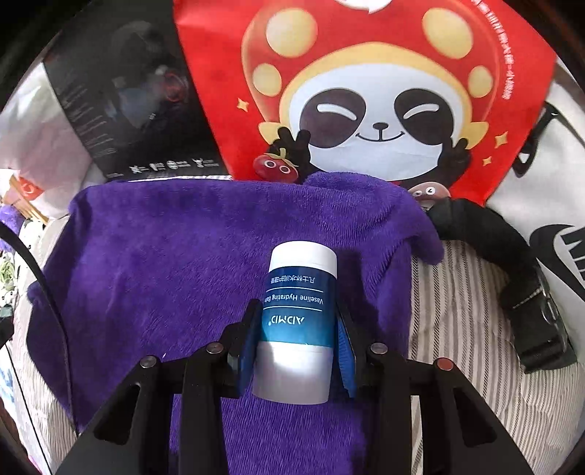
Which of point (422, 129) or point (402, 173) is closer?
point (422, 129)

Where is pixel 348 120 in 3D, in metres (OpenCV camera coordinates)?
(0.029, -0.073, 0.111)

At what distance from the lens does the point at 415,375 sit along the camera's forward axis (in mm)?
65

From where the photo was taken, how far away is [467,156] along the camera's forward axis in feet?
0.362

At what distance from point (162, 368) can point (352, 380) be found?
0.071 m

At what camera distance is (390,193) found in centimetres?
11.6

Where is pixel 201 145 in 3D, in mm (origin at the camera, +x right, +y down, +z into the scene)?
(-84, -89, 169)

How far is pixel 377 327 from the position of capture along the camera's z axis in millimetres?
104

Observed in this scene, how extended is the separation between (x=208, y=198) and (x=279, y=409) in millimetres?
141

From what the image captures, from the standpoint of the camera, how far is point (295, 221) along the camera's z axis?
0.449 feet

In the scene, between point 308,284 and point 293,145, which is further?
point 293,145

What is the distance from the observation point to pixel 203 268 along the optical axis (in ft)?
0.480

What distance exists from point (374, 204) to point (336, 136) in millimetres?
47

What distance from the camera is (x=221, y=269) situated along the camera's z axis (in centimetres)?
14.5

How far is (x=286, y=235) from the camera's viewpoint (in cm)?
14.4

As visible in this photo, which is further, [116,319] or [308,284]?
[116,319]

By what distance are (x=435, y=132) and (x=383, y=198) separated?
56 mm

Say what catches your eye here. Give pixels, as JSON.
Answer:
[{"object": "black strap", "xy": [512, 274]}]
